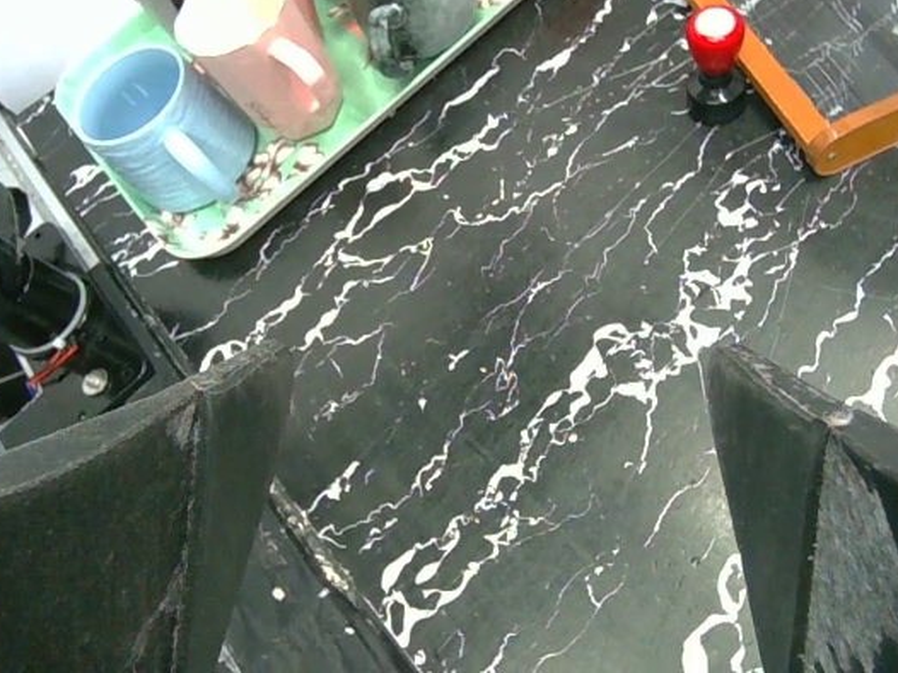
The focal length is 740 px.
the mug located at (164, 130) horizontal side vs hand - Left.
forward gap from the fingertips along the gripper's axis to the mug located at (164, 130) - 320 millimeters.
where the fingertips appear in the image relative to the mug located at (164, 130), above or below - Below.
